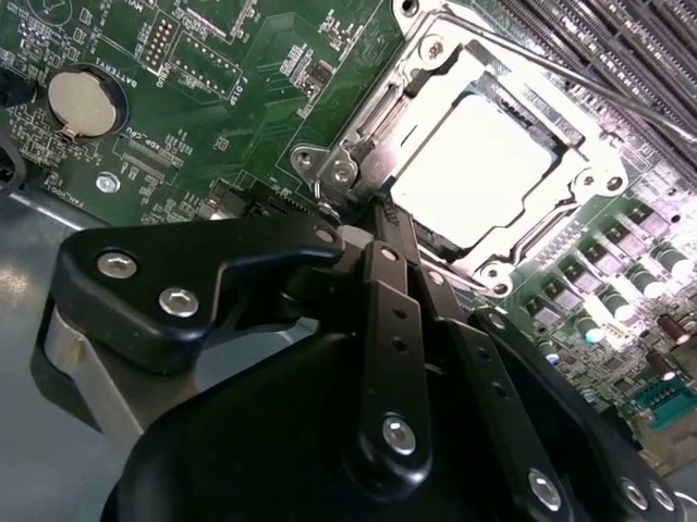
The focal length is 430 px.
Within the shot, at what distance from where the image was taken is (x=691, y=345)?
0.192m

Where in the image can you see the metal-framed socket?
(359, 143)

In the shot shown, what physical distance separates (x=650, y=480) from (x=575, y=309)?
0.108 metres

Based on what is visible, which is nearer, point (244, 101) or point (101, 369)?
point (101, 369)

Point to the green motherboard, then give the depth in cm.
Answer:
(218, 76), 13.4 cm

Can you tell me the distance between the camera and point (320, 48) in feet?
0.427

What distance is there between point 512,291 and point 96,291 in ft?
0.507

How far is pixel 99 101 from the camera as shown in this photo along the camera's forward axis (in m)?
0.132

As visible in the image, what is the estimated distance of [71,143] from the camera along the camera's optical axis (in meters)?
0.137

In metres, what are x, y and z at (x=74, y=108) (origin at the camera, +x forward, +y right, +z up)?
(0.133, -0.085, 0.047)

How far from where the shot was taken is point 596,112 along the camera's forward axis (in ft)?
0.457

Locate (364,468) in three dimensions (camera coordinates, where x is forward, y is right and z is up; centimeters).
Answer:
(6.3, 0.2, -3.1)

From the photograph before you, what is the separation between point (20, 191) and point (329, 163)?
0.351ft

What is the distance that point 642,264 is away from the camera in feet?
0.565

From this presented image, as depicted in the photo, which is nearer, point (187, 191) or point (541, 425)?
point (541, 425)

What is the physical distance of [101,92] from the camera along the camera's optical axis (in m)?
0.131

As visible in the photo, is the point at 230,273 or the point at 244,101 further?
the point at 244,101

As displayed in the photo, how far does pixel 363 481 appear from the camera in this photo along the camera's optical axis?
0.208 ft

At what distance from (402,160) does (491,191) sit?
0.033 m
